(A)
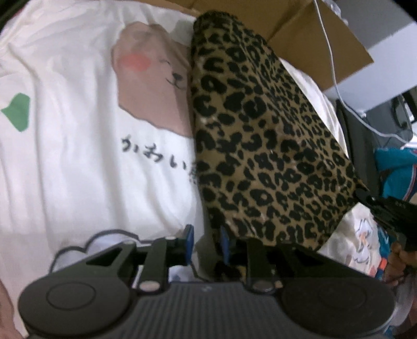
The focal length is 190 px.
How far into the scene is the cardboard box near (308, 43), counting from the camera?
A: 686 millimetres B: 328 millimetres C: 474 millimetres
B
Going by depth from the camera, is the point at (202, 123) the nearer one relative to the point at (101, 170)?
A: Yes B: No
B
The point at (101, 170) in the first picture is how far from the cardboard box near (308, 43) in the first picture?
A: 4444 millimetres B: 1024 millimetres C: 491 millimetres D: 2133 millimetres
C
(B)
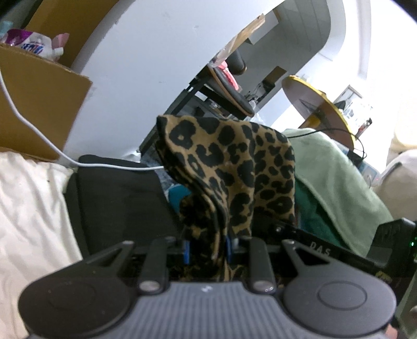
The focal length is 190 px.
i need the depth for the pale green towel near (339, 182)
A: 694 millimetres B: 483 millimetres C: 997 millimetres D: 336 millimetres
D
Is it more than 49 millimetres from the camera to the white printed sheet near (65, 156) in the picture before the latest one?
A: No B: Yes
B
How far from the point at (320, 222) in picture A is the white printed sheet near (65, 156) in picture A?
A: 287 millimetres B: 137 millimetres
A
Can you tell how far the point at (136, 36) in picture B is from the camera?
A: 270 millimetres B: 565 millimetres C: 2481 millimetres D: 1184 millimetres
A
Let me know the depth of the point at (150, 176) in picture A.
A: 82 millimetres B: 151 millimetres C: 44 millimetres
B
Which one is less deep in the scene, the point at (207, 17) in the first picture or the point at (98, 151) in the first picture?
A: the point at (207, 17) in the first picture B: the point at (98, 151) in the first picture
B
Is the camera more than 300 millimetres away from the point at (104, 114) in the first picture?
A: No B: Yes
A
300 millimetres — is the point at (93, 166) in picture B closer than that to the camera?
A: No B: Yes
A
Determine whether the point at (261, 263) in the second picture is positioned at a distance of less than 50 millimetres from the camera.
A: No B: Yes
A
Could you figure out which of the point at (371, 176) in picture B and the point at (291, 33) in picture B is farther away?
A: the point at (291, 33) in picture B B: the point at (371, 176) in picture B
A
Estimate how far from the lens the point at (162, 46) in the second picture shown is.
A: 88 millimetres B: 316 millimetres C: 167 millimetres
B
